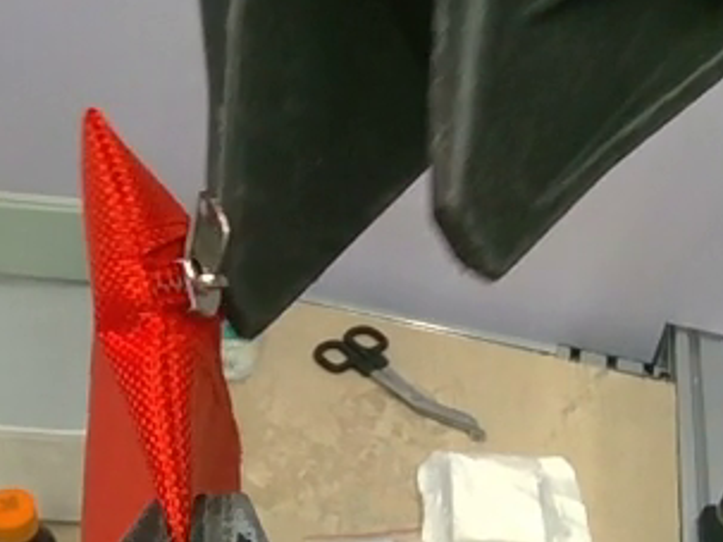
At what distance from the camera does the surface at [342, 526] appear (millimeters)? Somewhere near 668mm.
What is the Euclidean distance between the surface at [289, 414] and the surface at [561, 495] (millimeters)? It's about 199mm.
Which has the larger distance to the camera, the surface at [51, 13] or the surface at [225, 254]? That would be the surface at [51, 13].
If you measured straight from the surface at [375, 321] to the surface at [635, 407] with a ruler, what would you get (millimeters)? About 212mm apart.
